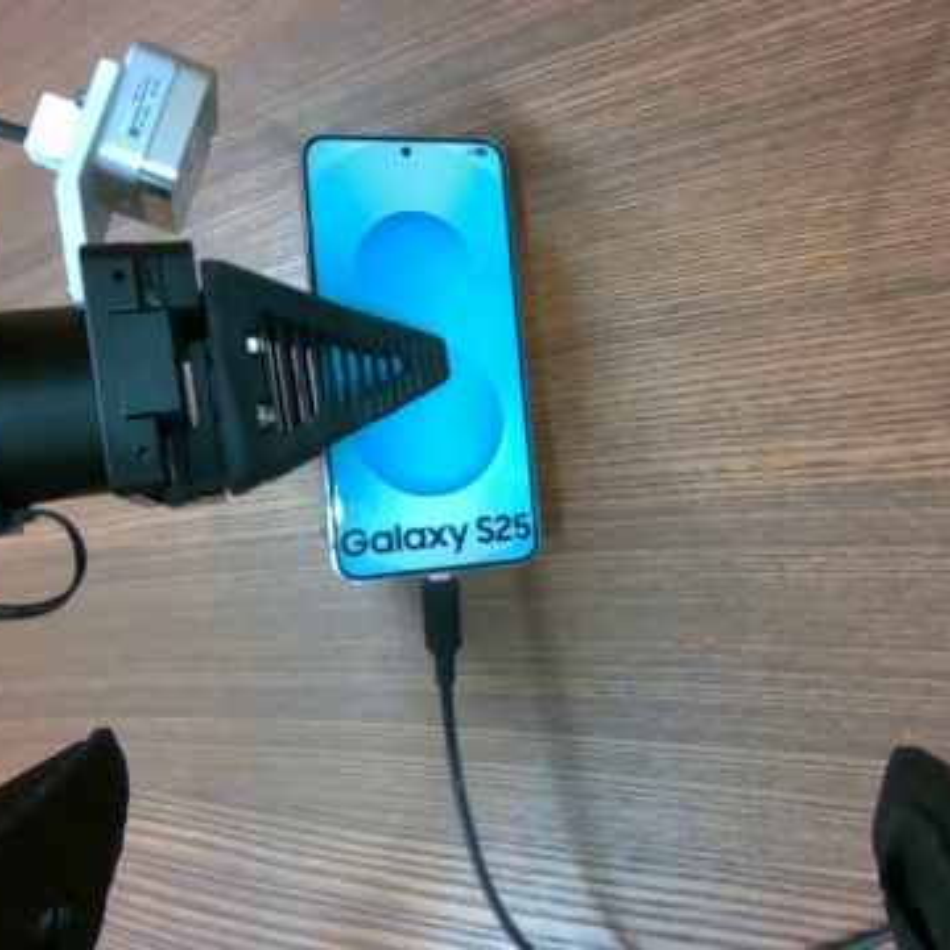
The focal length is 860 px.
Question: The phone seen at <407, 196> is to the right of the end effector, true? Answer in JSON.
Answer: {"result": false}

